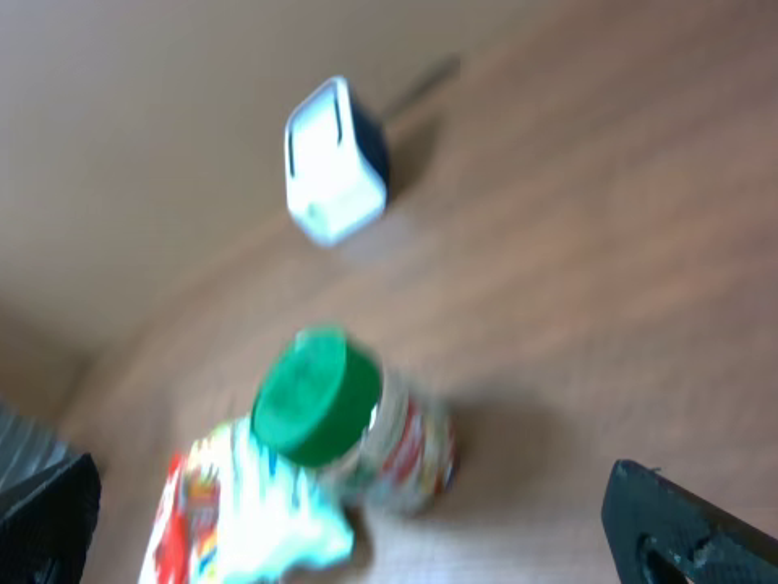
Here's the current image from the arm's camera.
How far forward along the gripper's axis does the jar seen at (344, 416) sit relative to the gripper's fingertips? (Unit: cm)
approximately 10.5 cm
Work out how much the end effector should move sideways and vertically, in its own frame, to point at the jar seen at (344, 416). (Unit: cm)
0.4 cm left and 6.7 cm down
